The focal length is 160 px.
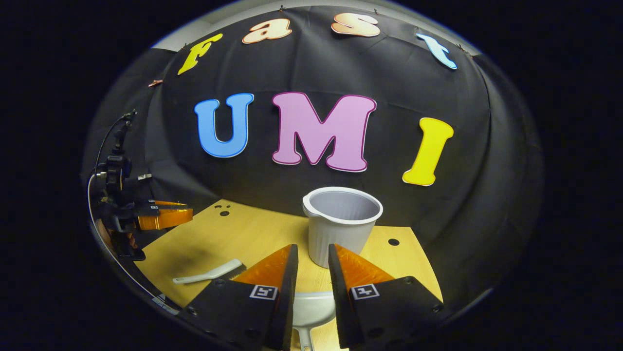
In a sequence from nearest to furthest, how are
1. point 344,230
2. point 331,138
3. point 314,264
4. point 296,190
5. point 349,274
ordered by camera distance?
point 349,274
point 344,230
point 314,264
point 331,138
point 296,190

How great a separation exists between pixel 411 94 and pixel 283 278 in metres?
0.627

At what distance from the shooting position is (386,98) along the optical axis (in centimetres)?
41.5

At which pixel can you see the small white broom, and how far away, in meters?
[208, 274], 0.260 meters

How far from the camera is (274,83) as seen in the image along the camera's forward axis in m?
0.455

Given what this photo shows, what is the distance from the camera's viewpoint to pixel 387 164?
0.523 metres

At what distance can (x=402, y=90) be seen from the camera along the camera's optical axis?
1.265 ft

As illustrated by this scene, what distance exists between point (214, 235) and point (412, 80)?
1011mm

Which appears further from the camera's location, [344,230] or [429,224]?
[429,224]

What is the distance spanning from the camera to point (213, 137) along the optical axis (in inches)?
23.29

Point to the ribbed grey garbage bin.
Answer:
(340, 225)

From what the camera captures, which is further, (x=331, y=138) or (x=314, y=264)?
(x=331, y=138)

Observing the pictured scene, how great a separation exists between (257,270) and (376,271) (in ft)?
0.293

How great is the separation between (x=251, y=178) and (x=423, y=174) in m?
0.735

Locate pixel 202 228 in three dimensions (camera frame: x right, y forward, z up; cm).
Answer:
(-48.0, 52.4, -24.5)

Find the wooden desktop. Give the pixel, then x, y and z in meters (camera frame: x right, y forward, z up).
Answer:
(219,239), at (-0.367, 0.491, -0.267)

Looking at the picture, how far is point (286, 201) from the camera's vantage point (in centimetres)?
69.2

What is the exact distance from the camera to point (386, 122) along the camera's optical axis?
45.4 centimetres

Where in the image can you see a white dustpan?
(311, 308)

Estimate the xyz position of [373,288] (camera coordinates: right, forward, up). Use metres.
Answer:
(0.035, 0.063, -0.071)

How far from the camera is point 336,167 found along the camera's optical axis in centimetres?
57.0
